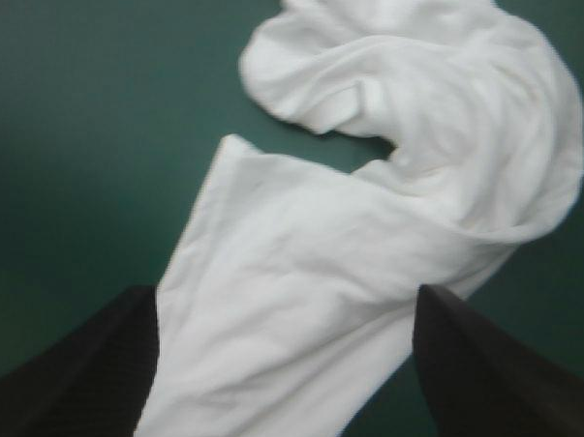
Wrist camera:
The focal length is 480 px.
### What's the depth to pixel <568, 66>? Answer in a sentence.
Seen from the camera, pixel <568, 66> lies at a depth of 29.7 cm.

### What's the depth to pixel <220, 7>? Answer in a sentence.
Seen from the camera, pixel <220, 7> lies at a depth of 32.1 cm.

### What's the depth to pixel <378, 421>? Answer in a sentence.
Seen from the camera, pixel <378, 421> lies at a depth of 30.2 cm.

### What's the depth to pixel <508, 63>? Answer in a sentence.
Seen from the camera, pixel <508, 63> lies at a depth of 28.9 cm.

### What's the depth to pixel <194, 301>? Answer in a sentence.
Seen from the camera, pixel <194, 301> lies at a depth of 30.8 cm.

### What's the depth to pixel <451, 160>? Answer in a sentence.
Seen from the camera, pixel <451, 160> lies at a depth of 29.3 cm.

